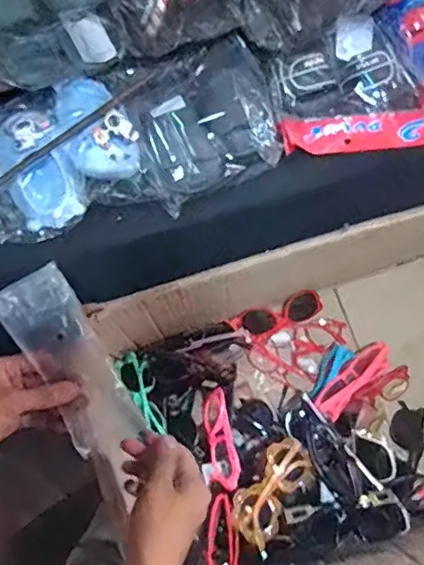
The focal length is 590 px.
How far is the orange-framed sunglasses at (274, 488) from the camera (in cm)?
69.9
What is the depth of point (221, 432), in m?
0.722
